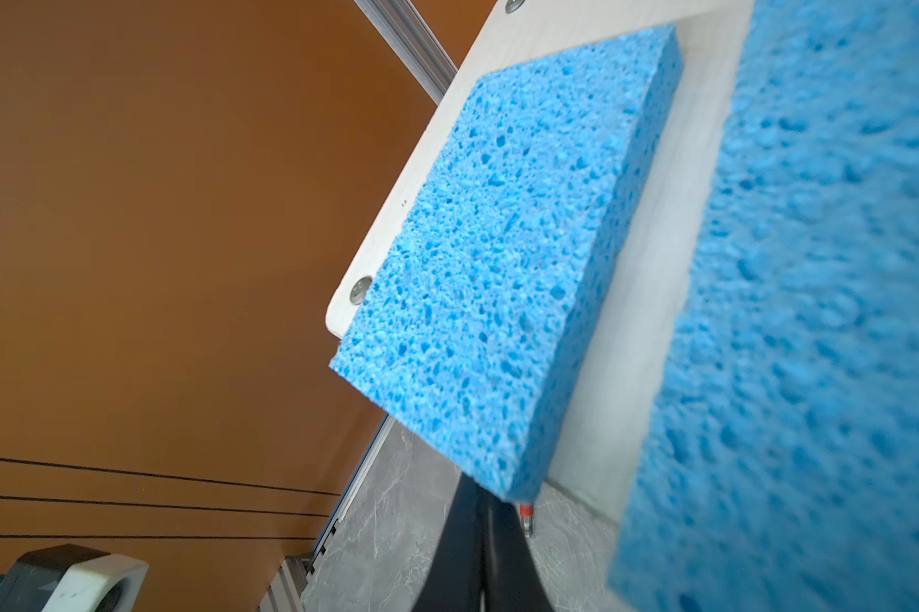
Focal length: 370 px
<question>how long the blue sponge @ <466, 341> in real life
I need it in inches. Number only.</question>
<answer>4.6</answer>
<question>Tell me how far into the scene the blue sponge @ <466, 341> sits, measured from the camera. I need it in inches. Number only.</question>
<answer>3.6</answer>
